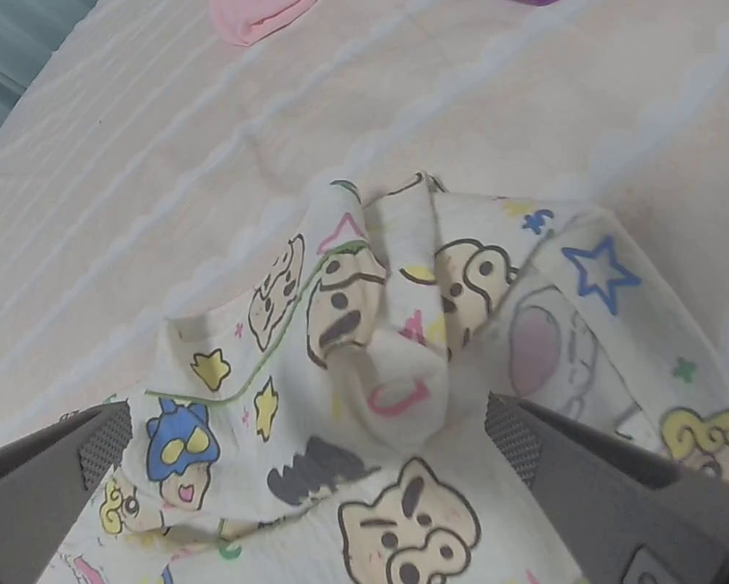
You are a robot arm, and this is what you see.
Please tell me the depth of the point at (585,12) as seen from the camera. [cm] The point at (585,12) is at a depth of 14.6 cm.
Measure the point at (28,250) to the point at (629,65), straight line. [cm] The segment joining the point at (28,250) and the point at (629,65) has a length of 57.8 cm.
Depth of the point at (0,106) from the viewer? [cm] The depth of the point at (0,106) is 90.4 cm.
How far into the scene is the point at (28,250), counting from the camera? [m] Relative to the camera, the point at (28,250) sits at a depth of 0.348 m.
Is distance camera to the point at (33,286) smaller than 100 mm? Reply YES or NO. NO
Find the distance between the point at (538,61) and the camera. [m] The point at (538,61) lies at roughly 0.152 m from the camera.
